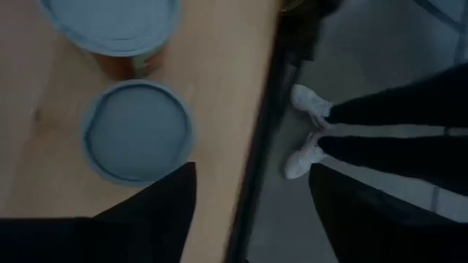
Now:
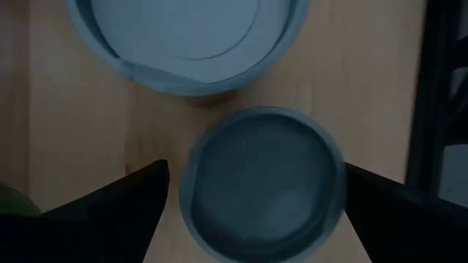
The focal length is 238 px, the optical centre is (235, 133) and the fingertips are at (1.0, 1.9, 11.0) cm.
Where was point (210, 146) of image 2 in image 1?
[108, 97]
